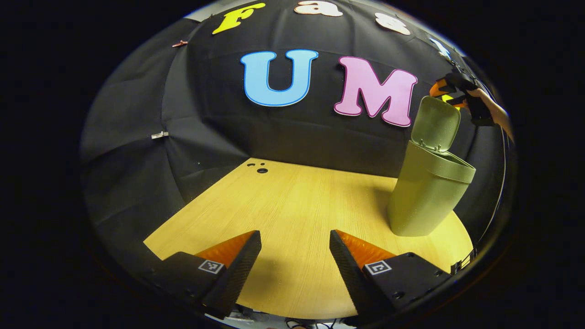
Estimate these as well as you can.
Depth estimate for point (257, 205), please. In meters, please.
Around 0.469 meters.

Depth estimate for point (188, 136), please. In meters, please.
Around 0.633 meters.

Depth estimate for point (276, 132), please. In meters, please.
Around 0.656 meters.

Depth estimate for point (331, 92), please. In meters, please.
Around 0.495 meters.

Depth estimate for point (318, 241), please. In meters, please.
Around 0.343 meters.

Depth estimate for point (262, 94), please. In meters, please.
Around 0.544 meters.

